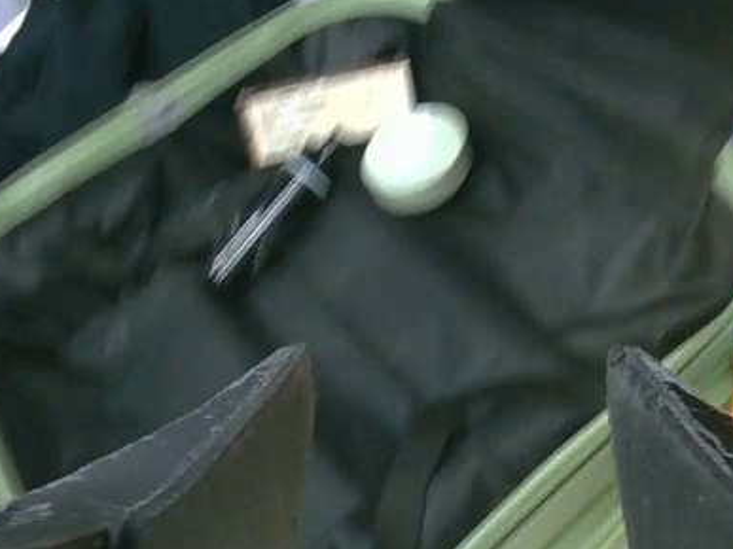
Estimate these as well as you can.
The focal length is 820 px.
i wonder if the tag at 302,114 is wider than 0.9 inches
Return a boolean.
True
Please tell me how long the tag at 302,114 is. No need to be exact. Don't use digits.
Five inches
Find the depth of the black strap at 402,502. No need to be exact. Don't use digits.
Sixteen inches
